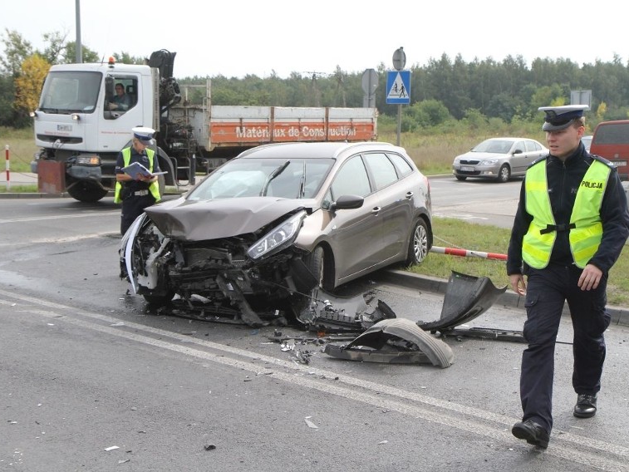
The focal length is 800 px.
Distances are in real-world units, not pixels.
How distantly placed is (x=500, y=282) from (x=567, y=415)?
4.04m

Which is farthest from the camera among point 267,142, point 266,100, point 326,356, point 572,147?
point 266,100

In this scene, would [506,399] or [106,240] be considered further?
[106,240]

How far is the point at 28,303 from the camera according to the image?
810 centimetres

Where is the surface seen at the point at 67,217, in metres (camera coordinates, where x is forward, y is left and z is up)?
(15.31, 4.71, 0.36)

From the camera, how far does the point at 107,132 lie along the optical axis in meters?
17.0

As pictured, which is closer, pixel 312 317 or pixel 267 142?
pixel 312 317

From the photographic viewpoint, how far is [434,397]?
211 inches

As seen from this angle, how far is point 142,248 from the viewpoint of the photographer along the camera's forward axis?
7555mm

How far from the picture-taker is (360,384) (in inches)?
222

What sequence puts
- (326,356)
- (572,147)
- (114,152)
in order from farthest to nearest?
(114,152), (326,356), (572,147)

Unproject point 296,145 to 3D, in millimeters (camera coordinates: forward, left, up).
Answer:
(9358, 213, 1058)

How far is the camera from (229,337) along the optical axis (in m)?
6.85

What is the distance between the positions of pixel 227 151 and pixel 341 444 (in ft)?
53.1

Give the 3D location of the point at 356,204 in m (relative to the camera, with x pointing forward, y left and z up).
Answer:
(7.88, -0.41, 0.31)

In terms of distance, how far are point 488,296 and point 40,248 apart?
7.27 meters

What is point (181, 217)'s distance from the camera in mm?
7141

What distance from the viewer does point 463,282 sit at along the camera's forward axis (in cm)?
702

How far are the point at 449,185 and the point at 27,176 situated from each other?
13.3 metres

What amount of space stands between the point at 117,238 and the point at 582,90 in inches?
587

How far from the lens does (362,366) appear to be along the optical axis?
607 cm

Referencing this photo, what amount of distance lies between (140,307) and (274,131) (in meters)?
13.4
